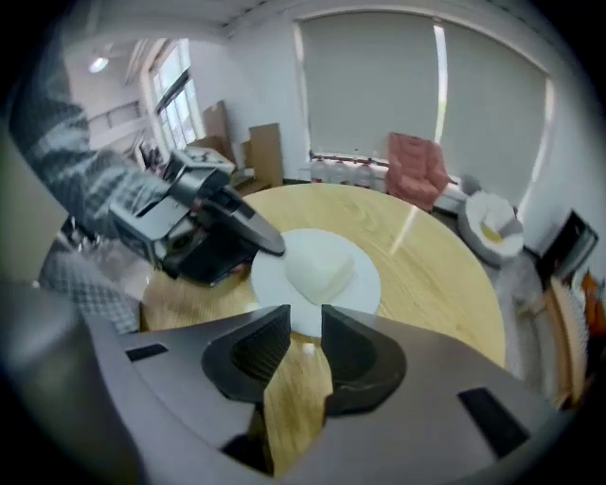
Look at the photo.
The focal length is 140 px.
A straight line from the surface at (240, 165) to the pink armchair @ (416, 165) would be 103.7in long.
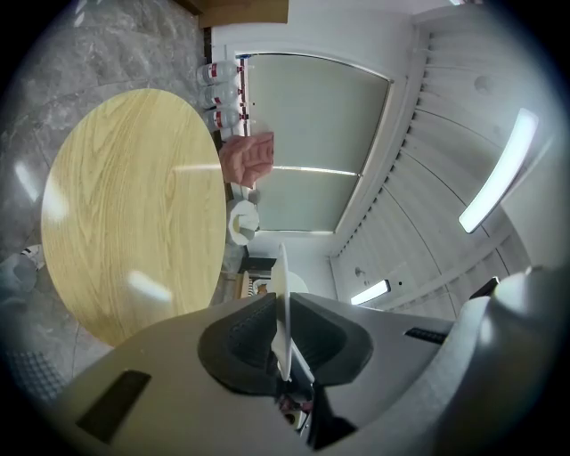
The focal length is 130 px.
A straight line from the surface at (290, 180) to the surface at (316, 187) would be 21.0in long.
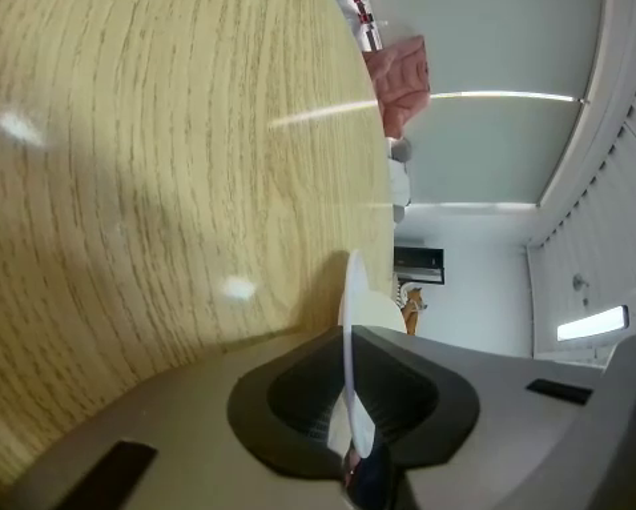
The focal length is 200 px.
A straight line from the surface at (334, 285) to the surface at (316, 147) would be 3.9in long.
